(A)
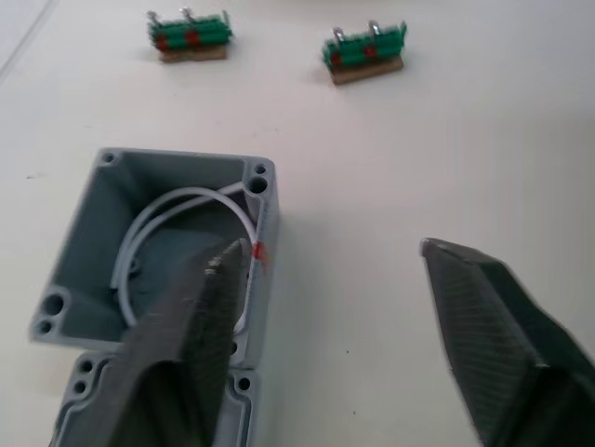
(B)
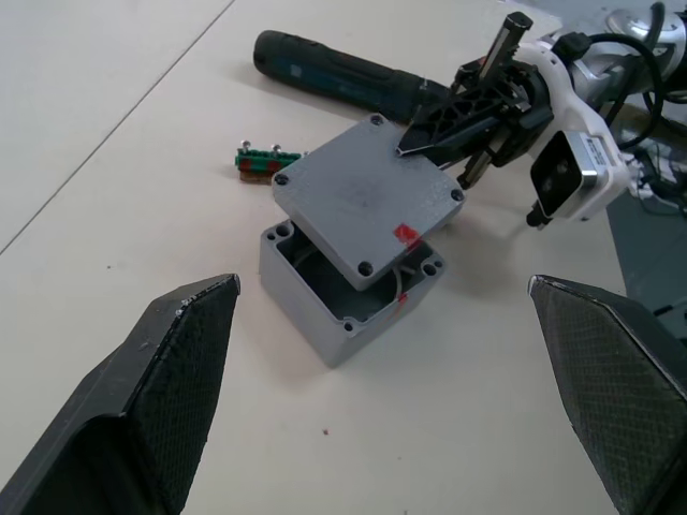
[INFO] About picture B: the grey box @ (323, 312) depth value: 19.7 centimeters
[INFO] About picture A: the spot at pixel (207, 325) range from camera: 6.6 centimeters
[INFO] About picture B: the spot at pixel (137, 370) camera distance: 6.1 centimeters
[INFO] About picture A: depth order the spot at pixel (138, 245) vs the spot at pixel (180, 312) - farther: the spot at pixel (138, 245)
